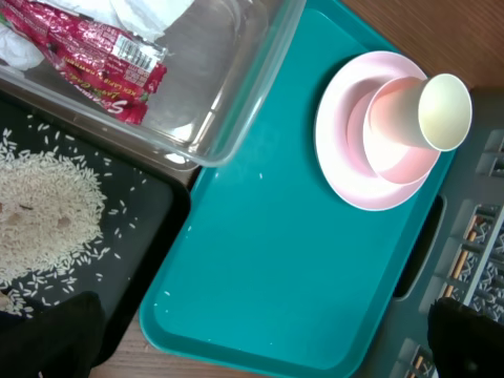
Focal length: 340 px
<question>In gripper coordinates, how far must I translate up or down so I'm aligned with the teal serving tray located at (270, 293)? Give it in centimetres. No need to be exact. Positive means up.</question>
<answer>-21</answer>
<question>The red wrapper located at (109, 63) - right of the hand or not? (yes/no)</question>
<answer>No.</answer>
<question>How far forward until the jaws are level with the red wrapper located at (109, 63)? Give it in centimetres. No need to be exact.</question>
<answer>20</answer>
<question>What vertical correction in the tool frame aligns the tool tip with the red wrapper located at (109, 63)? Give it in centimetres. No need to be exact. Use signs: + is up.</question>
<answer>5</answer>
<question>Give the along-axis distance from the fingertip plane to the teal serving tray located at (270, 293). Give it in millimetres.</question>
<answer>236</answer>
